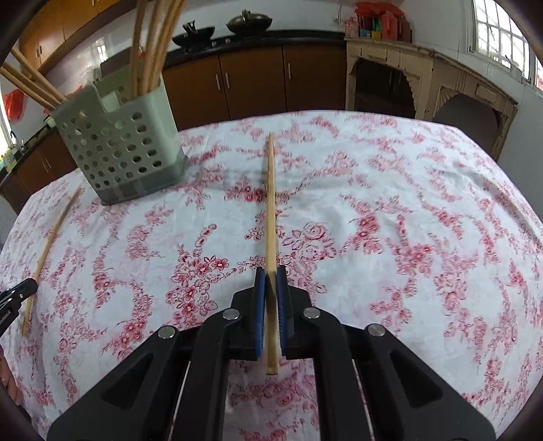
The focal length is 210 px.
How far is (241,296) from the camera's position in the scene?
9.3 cm

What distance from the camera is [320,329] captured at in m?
0.063

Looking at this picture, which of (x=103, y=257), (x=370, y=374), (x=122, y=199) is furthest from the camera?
(x=122, y=199)

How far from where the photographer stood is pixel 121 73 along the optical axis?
14.3 cm

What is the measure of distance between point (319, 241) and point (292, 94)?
4.317 feet

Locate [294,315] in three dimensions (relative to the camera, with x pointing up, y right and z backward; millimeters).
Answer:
(-36, 9, -74)

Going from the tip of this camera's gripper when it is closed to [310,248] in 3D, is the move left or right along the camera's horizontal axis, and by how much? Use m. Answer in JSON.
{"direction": "right", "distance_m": 0.027}

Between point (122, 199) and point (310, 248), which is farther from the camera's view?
point (122, 199)

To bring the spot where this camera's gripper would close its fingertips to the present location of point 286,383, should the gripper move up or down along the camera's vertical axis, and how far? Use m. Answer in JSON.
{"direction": "down", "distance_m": 0.053}

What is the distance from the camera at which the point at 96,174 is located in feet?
0.564

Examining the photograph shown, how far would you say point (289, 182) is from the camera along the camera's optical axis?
0.653 feet

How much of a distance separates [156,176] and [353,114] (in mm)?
319

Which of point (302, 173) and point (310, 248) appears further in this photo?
point (302, 173)

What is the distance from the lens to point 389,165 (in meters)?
0.212

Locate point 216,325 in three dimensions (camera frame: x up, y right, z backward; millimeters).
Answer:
(-37, -20, -66)

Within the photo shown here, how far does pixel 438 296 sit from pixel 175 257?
0.661 feet

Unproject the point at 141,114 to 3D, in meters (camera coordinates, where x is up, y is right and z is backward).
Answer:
(0.097, -0.119, -0.146)

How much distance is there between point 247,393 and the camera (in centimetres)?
8.6

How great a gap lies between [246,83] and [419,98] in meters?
0.979

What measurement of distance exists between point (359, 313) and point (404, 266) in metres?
0.052

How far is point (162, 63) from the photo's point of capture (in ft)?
0.411

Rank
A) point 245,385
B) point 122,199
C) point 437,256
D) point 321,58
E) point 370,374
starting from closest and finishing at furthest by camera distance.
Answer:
1. point 370,374
2. point 245,385
3. point 437,256
4. point 122,199
5. point 321,58

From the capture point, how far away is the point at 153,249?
0.156m

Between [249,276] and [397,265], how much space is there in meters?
0.106

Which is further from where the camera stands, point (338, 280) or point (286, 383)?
point (338, 280)

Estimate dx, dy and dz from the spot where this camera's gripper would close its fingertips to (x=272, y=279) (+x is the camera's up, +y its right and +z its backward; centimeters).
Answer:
(0.1, 0.0, 0.5)

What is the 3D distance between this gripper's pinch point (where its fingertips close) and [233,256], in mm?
35
